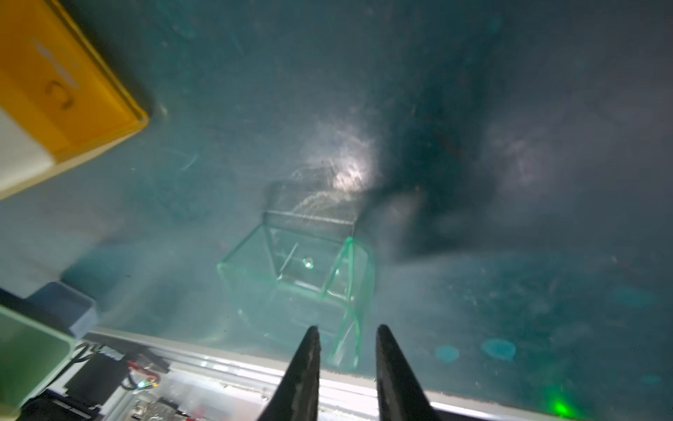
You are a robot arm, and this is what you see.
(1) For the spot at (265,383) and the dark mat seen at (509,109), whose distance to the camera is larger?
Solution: spot at (265,383)
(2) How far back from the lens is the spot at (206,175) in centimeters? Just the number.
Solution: 11.3
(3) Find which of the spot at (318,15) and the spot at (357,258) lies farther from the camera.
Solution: spot at (357,258)
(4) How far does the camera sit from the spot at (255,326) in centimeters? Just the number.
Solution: 20.0
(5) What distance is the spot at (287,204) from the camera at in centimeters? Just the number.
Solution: 10.9
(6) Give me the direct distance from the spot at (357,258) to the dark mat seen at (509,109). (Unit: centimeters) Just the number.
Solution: 7.9
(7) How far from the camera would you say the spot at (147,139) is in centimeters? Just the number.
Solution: 11.1
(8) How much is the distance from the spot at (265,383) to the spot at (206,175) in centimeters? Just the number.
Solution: 27.4
